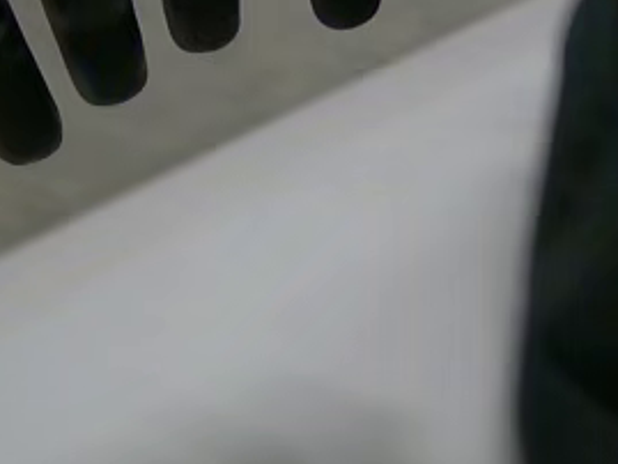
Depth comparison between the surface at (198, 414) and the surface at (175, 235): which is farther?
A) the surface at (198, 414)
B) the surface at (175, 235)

B

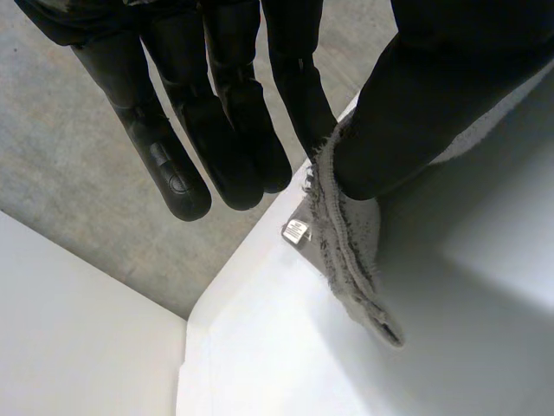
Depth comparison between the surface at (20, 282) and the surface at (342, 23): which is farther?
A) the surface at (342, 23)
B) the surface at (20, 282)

A

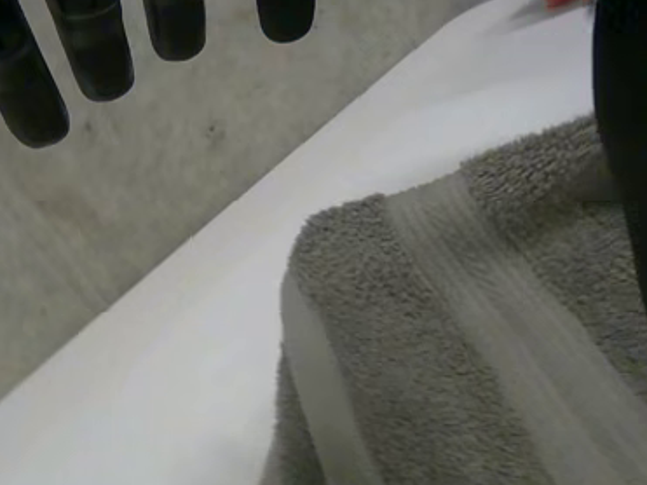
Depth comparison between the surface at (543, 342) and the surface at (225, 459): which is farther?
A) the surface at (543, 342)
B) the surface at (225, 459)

B

